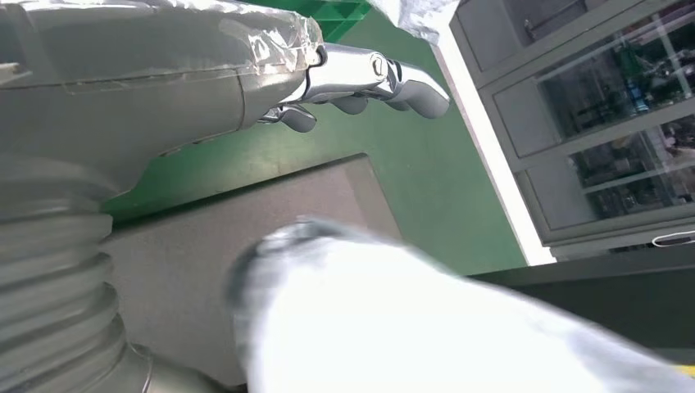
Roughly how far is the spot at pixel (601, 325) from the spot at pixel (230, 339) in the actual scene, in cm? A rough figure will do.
They're about 24 centimeters apart.
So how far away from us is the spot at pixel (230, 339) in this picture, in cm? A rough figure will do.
22 centimeters.
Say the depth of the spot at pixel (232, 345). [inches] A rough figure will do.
9 inches from the camera.
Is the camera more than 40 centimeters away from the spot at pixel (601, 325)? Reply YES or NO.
NO.
